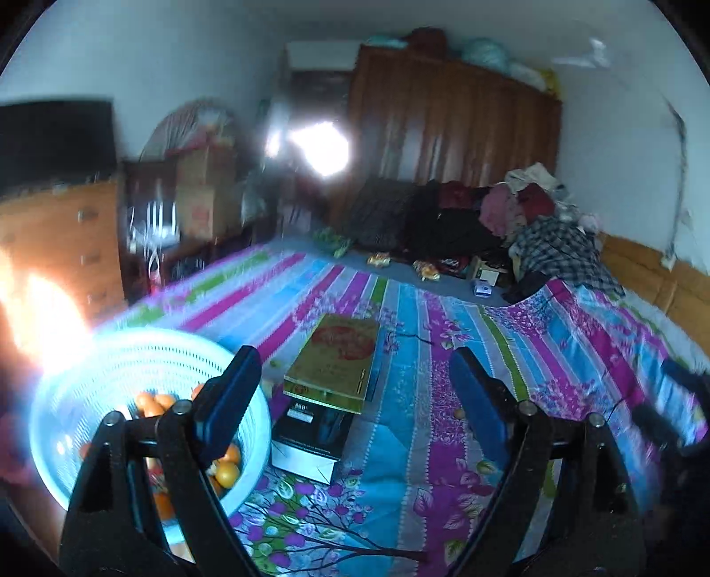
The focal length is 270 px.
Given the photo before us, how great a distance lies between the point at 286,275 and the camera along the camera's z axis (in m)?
0.999

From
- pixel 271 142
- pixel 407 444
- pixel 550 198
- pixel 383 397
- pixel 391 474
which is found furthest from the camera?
pixel 271 142

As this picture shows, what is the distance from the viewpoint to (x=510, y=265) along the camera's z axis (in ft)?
4.822

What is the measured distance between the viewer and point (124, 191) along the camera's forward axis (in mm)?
1101

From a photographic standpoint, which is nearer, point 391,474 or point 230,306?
point 391,474

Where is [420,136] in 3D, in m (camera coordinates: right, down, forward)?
(0.571, -1.195, 1.970)

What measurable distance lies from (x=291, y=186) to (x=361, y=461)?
2626mm

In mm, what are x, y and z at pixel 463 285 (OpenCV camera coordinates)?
(583, 19, 1331)

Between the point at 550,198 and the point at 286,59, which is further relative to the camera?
the point at 286,59

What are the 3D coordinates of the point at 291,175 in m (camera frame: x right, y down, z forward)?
(-0.598, -1.068, 2.561)

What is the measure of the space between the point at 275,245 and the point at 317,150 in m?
1.600

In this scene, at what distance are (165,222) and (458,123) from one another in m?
2.278

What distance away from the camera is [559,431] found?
6.2 centimetres

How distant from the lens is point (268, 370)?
0.523 m

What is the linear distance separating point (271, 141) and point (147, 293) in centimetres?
169.4

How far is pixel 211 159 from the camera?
4.749 ft

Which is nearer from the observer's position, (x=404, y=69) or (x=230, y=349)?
(x=230, y=349)

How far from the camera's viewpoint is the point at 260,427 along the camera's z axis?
0.889 ft

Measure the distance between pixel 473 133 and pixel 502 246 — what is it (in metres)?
1.049

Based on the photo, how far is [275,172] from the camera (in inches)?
97.52

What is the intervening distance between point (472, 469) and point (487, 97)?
8.309ft

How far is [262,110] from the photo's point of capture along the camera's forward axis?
2397 millimetres

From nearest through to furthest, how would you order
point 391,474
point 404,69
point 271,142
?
point 391,474 → point 404,69 → point 271,142
